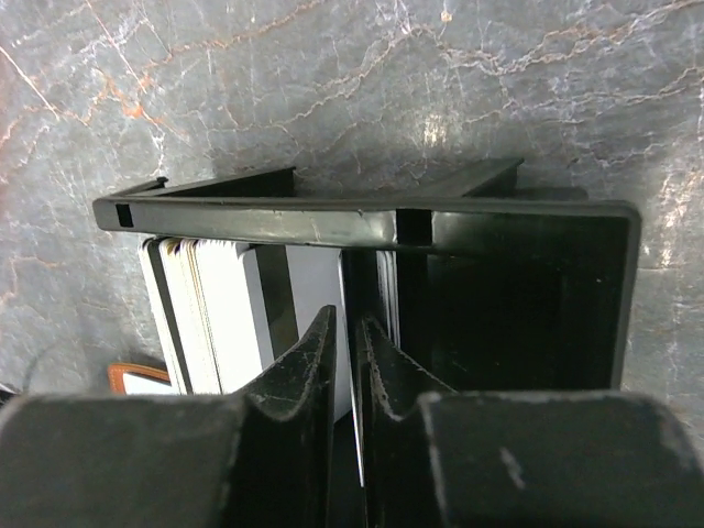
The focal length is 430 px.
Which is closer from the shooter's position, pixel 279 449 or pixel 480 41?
pixel 279 449

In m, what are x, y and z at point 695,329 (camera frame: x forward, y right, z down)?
(0.129, 0.105, 0.019)

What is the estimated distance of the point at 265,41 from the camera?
0.17 m

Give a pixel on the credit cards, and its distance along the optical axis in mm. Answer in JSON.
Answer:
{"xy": [215, 314], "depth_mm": 152}

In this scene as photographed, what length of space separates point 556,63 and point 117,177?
0.772ft

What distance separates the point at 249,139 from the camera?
0.19 m

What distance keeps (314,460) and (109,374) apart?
1.072 ft

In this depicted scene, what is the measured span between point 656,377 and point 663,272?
0.119 feet

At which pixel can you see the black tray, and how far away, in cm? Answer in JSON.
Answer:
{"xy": [331, 218], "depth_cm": 8.7}

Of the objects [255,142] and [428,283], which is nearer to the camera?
[428,283]

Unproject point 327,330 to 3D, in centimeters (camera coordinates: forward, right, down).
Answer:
(11.8, -0.6, 1.8)

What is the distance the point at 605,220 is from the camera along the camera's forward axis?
64mm

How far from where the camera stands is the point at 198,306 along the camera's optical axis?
0.508 feet

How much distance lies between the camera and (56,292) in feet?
1.11

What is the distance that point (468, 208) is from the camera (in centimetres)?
7.3

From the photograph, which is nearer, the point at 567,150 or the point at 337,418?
the point at 567,150

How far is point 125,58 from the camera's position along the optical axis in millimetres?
218

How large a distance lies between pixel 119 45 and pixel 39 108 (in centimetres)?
9.8

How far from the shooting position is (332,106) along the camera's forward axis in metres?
0.17
